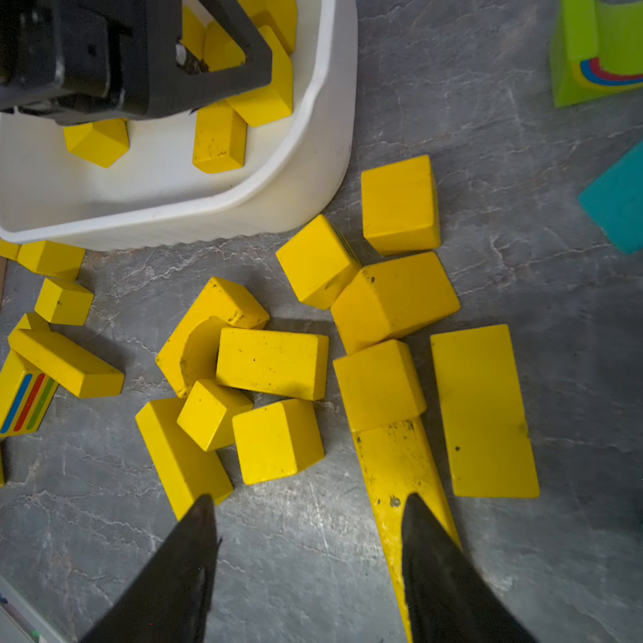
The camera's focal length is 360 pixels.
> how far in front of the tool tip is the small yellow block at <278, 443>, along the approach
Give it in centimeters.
5.8 centimeters
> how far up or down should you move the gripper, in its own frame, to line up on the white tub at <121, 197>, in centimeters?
up by 3.8 centimeters
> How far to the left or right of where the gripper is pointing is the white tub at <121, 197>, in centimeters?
left by 14.2 centimeters
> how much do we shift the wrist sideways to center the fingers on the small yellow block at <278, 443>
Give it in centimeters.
left by 1.3 centimeters
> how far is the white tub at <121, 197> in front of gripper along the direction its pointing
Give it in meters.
0.219 meters
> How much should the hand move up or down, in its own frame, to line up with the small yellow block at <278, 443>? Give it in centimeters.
down by 3.3 centimeters
